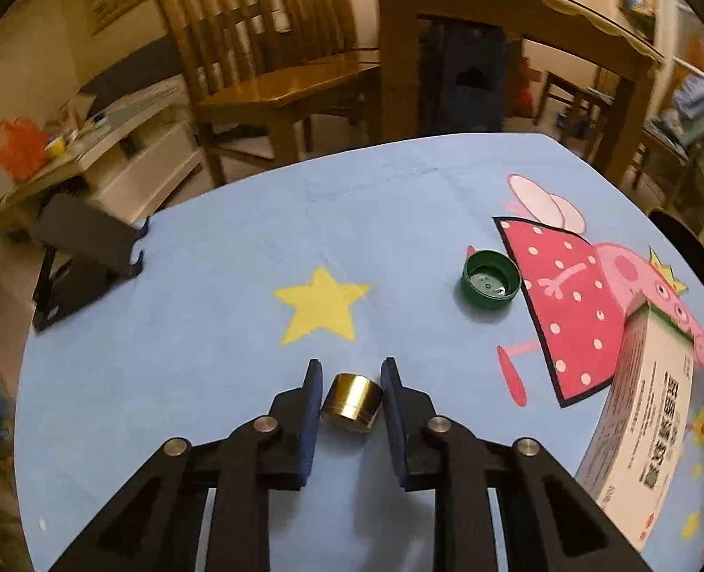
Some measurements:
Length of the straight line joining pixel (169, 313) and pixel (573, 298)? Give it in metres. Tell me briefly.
0.245 metres or so.
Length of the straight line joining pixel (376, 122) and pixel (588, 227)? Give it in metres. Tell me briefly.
0.729 metres or so.
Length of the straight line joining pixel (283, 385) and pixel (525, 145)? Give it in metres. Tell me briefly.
0.340 metres or so.
